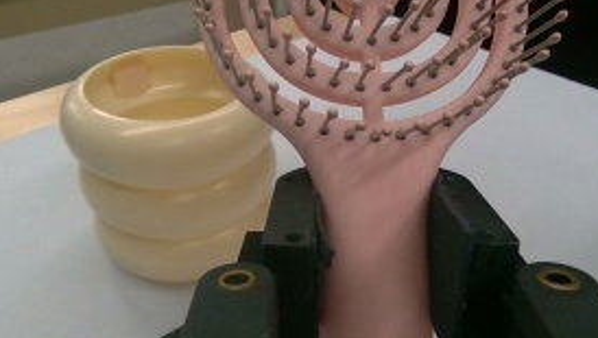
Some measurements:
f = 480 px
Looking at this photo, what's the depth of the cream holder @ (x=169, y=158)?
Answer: about 208 millimetres
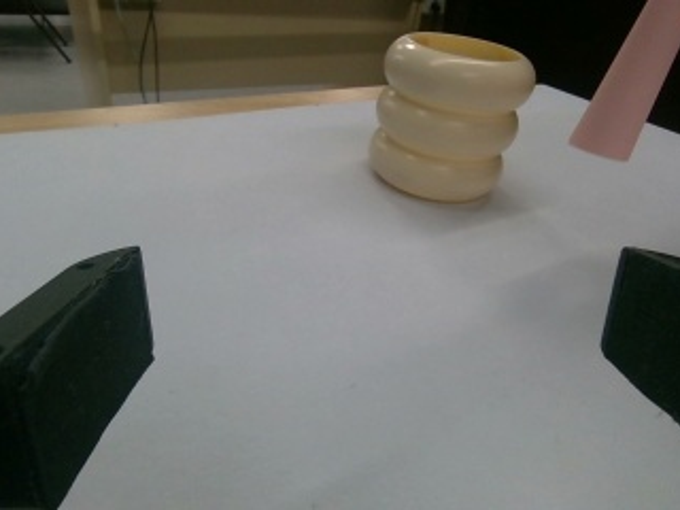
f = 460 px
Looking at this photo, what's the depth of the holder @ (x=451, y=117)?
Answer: about 304 millimetres
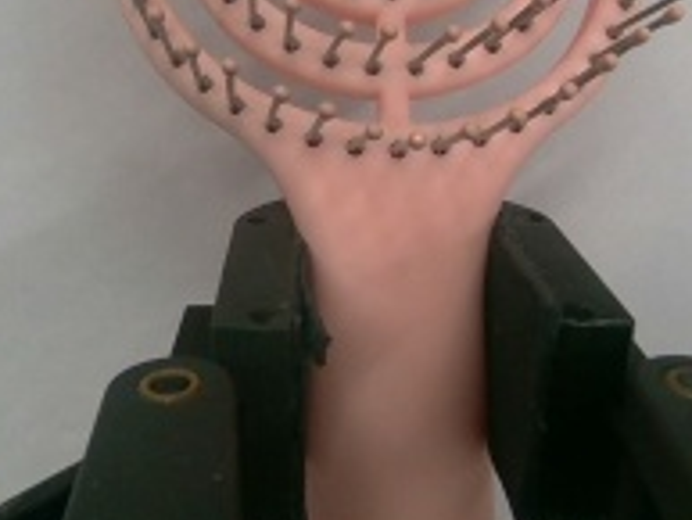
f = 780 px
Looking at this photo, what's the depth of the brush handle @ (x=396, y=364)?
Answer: about 91 millimetres
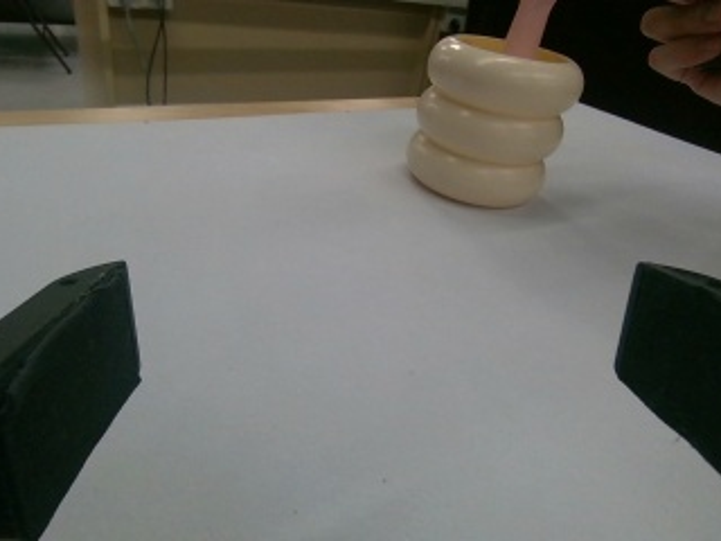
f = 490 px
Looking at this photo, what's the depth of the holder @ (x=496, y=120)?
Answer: about 321 millimetres
